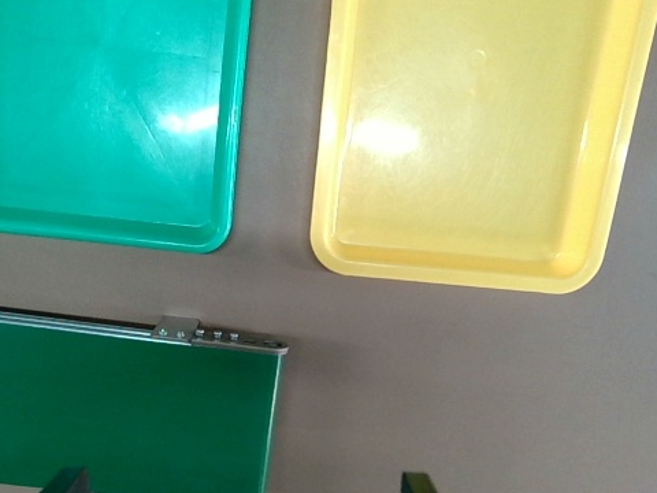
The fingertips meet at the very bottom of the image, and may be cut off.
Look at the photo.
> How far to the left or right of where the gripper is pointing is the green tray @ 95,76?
Just about 15.3 centimetres left.
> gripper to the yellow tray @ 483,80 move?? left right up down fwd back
Estimate: 18.8 centimetres right, 21.0 centimetres up and 32.4 centimetres forward.
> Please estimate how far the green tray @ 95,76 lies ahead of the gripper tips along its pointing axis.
Something like 32.5 centimetres.
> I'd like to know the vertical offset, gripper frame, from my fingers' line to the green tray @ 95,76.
Just 21.2 centimetres up.
